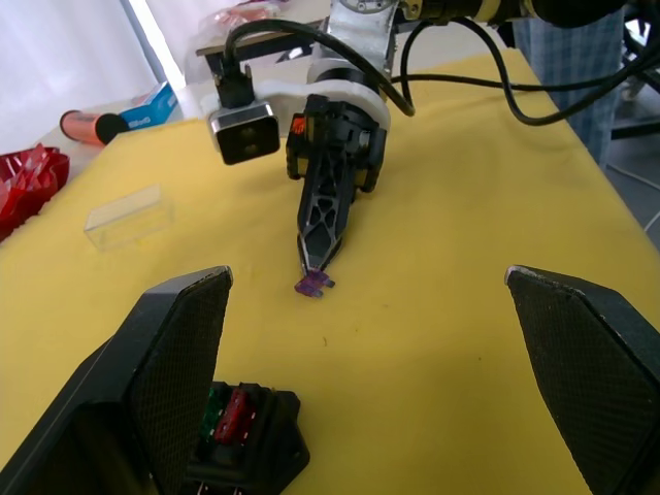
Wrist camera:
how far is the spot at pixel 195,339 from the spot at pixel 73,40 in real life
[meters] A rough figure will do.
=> 1.16 m.
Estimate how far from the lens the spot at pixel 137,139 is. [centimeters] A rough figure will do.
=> 55 cm.
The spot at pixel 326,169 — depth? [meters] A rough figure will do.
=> 0.25 m.
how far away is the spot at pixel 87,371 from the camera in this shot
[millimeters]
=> 61 mm.
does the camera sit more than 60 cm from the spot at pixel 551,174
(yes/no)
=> No.
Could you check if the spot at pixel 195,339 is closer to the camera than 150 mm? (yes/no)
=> Yes.
